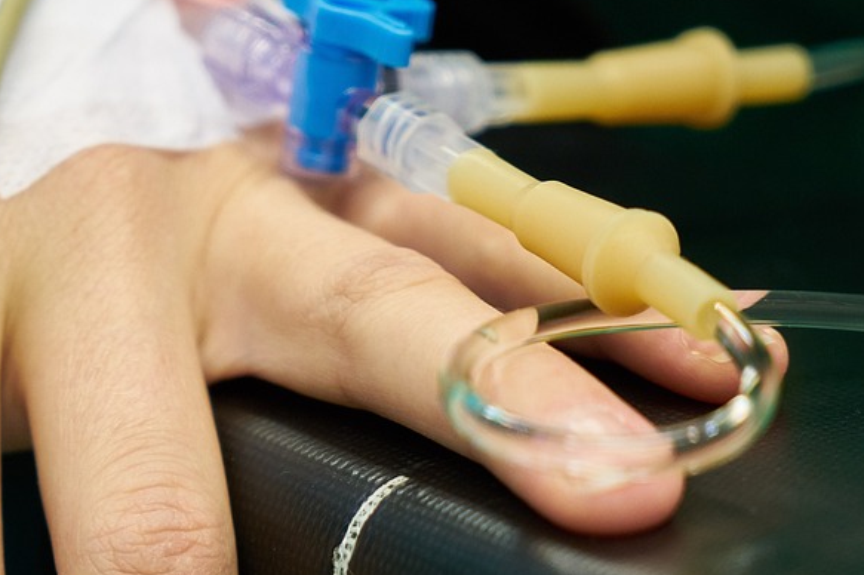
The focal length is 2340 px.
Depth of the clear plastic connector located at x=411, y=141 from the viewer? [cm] 28.8 centimeters
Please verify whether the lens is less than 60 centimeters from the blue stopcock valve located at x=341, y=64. Yes
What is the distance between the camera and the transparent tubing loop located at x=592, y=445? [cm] 23.7 centimeters
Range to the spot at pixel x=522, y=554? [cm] 23.5 centimeters
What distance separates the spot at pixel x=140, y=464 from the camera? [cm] 26.5 centimeters
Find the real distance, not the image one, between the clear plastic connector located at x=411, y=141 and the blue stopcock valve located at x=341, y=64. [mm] 14 millimeters
